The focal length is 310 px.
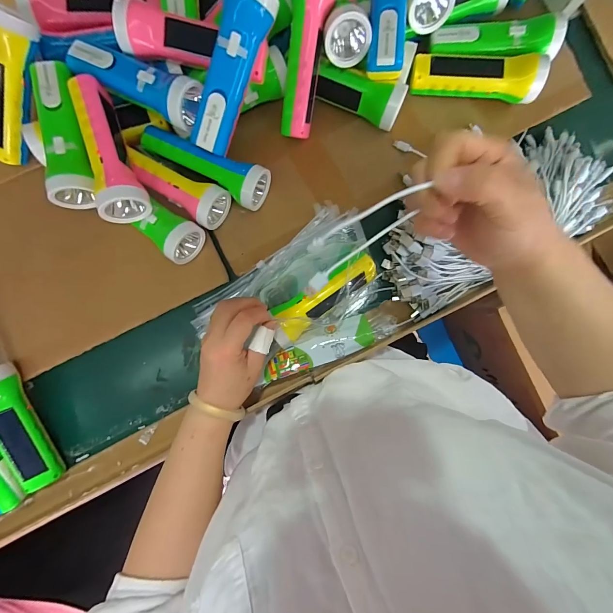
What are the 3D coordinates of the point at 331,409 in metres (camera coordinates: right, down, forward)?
(0.027, 0.111, 0.332)

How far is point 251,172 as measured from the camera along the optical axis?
372 mm

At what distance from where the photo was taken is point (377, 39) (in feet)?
1.170

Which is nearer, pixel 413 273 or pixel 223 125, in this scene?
pixel 223 125

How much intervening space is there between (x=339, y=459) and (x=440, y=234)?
0.204m

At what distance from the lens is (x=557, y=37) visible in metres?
0.391

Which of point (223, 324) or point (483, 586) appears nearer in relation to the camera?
point (483, 586)

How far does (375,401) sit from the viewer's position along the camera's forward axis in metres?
0.318

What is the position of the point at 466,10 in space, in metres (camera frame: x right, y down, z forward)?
(0.210, -0.387, 0.406)

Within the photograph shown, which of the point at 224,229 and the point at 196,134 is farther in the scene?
the point at 224,229

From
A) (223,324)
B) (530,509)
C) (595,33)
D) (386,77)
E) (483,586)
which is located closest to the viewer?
(483,586)

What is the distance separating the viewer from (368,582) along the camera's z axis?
189mm

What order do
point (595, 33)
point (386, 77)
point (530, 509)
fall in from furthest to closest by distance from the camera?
point (595, 33)
point (386, 77)
point (530, 509)

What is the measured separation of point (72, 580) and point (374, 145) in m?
0.850

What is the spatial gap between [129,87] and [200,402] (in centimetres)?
37.0

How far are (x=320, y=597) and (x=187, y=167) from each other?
0.432m

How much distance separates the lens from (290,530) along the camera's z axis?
0.228 m

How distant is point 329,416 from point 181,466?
16.6 cm

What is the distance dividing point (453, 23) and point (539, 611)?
0.587 metres

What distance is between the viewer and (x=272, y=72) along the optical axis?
39.2 cm

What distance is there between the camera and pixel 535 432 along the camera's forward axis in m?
0.350

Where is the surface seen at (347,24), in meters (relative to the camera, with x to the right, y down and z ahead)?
(0.048, -0.332, 0.364)

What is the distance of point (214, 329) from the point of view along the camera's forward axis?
1.082 ft
